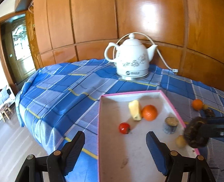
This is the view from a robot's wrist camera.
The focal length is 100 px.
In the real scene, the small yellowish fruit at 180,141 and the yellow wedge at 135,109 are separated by 13cm, point to point.
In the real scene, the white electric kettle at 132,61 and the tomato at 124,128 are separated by 28cm, point to point.
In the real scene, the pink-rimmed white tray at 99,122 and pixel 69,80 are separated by 37cm, point to point.
